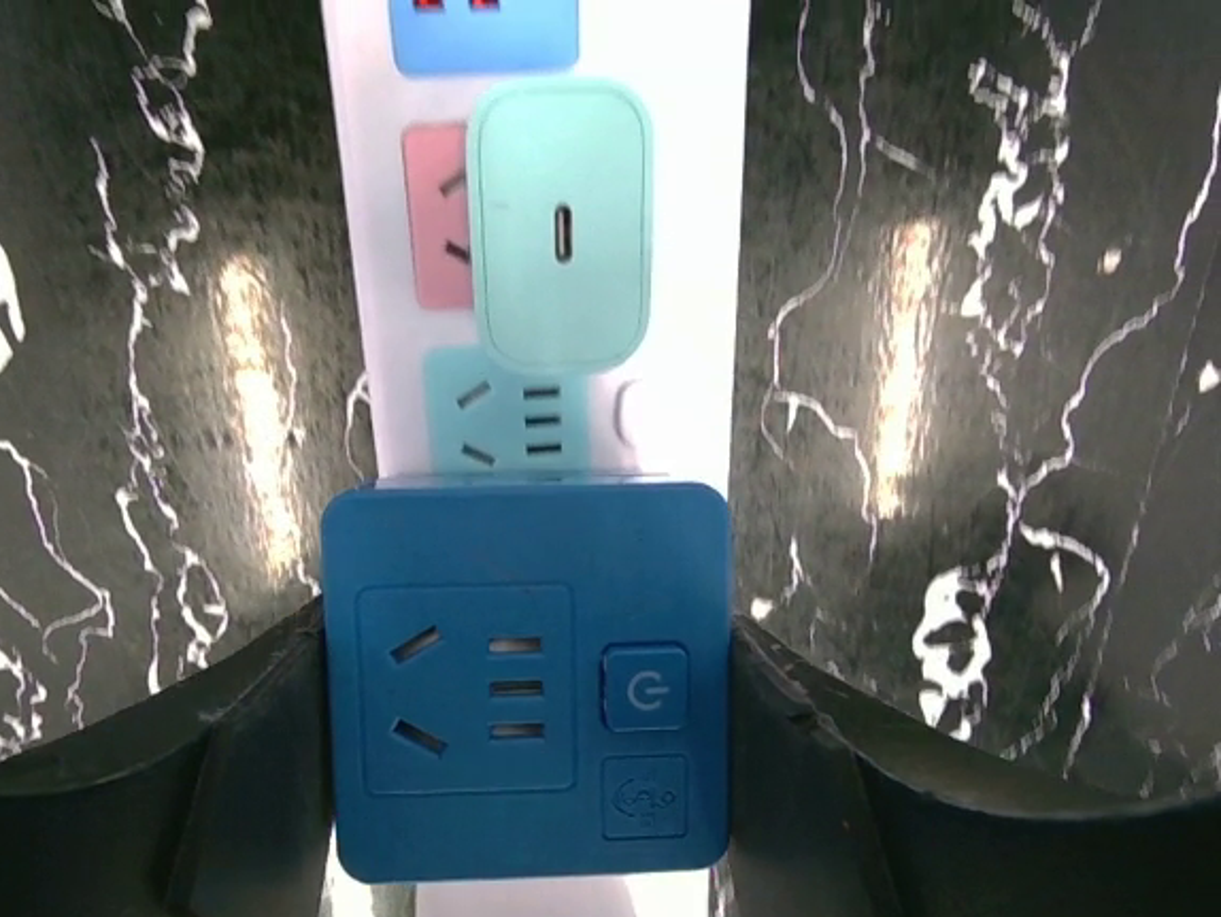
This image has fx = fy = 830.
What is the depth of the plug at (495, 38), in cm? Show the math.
Actual size ≈ 3.3 cm
Endpoints: (392, 38), (577, 38)
Size in pixels = 577 − 392 = 185 px
Distance from the camera = focal length × actual size ÷ size in pixels = 830 × 3.3 ÷ 185 = 14.8 cm
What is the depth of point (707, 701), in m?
0.12
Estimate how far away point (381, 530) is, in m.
0.12
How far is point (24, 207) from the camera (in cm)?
17.7
